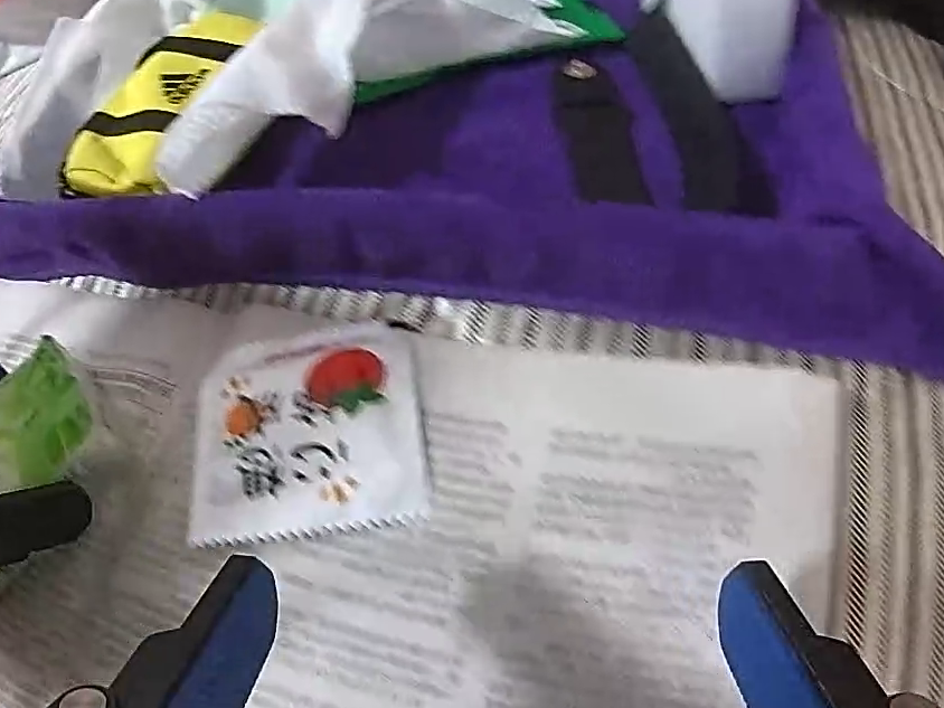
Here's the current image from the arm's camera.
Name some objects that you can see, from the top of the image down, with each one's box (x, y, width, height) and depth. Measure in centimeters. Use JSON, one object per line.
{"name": "black strap", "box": [626, 2, 114, 212], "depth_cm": 20.6}
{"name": "yellow adidas cloth", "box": [62, 11, 200, 186], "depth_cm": 21.2}
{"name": "black strap", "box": [555, 58, 99, 149], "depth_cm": 23.1}
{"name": "white snack packet", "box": [189, 325, 243, 222], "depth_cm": 18.2}

